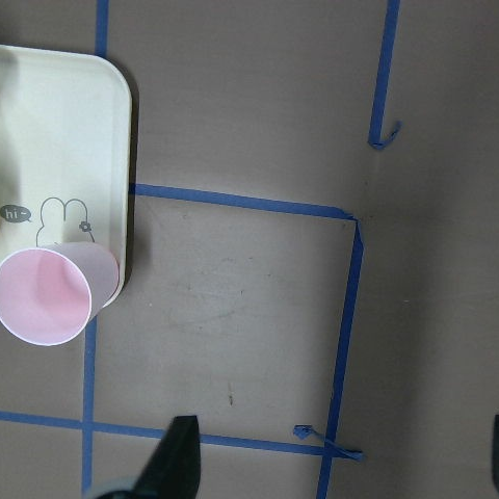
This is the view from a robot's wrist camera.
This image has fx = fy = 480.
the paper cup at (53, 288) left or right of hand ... left
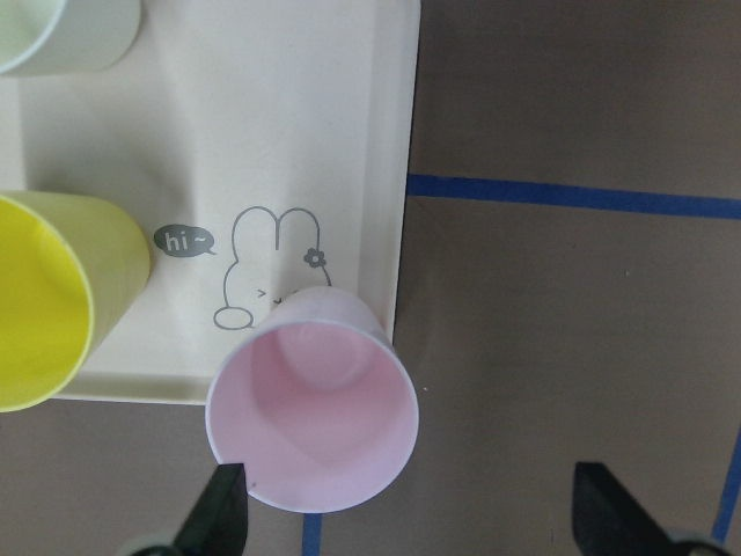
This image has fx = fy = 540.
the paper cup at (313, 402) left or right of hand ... left
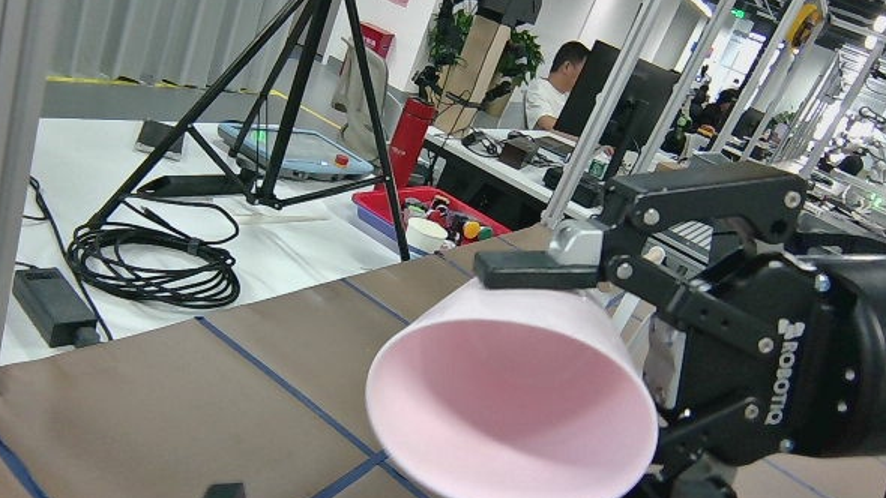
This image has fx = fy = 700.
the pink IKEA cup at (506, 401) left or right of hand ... right
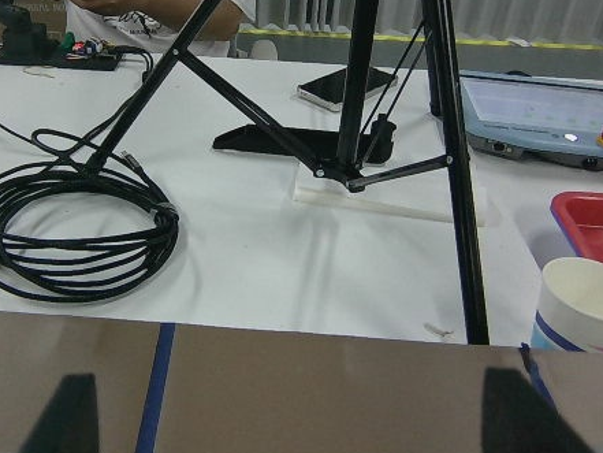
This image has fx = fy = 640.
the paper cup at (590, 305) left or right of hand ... right
